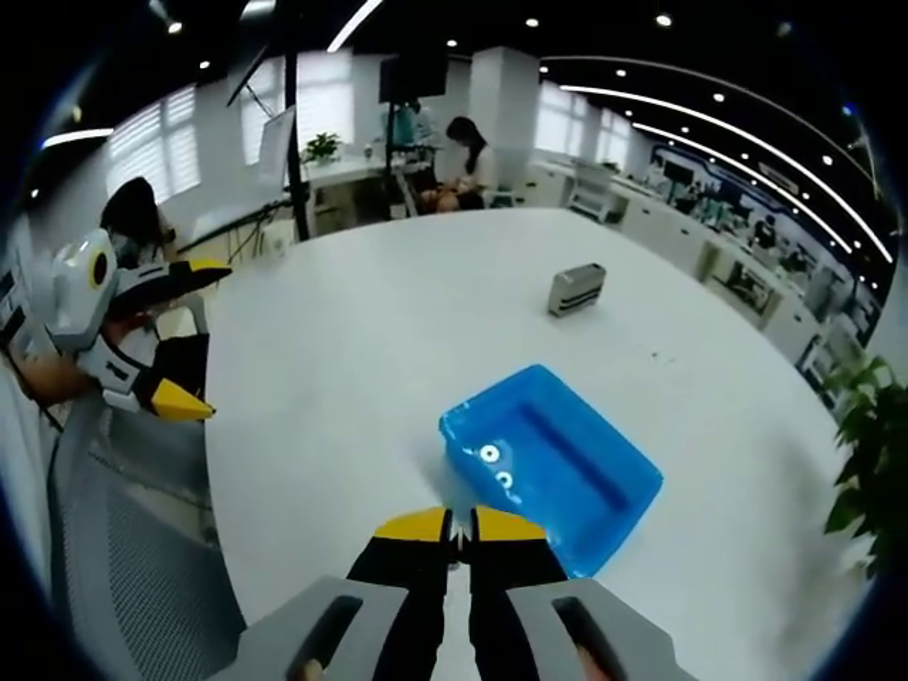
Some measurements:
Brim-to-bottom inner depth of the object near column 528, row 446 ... 0.051 metres
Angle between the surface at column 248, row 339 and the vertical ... 90°
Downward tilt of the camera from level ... 40°
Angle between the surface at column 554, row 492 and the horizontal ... 1°
